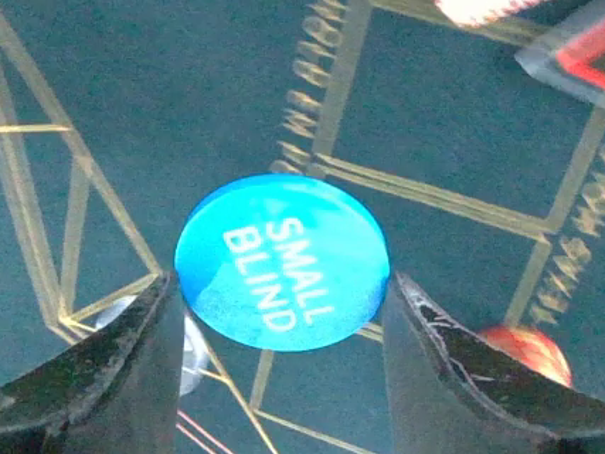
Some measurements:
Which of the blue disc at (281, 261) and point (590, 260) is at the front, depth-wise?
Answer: The blue disc at (281, 261).
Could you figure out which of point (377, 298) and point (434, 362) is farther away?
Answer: Point (377, 298).
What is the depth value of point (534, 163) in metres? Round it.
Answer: 0.21 m.
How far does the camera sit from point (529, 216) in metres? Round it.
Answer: 0.22 m.
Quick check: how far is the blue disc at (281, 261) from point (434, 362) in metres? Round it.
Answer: 0.05 m.
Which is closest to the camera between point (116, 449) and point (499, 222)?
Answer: Point (116, 449).
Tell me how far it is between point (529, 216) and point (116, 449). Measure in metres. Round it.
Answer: 0.18 m.
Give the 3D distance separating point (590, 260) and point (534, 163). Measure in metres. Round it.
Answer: 0.04 m.
